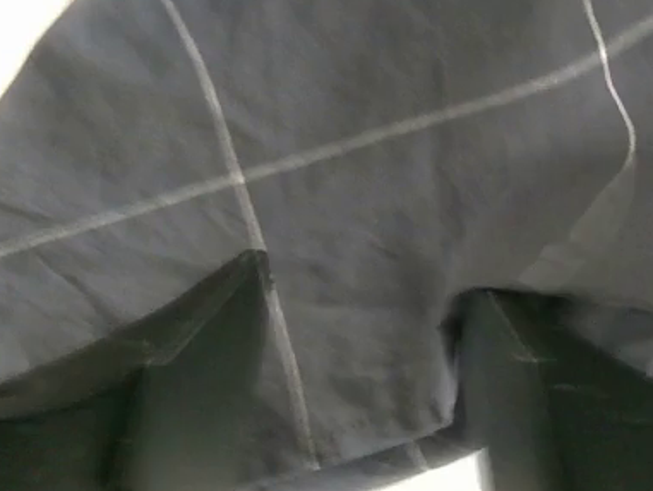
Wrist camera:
> From the camera, how far is the spot at (537, 71)? Report lengths in centimetres.
Around 13.6 cm.
> whats closer to the camera the spot at (429, 321) or the spot at (628, 483)
The spot at (628, 483).
> Is the spot at (528, 124) more in the foreground than the spot at (48, 455)?
No.
> Looking at this photo, what's the depth of the spot at (352, 74)? Report lengths in centimetres.
Around 14.9 cm.
> Any idea how far the spot at (628, 483) is from the spot at (636, 218)? Report lengths in centimetres.
Around 8.2 cm.
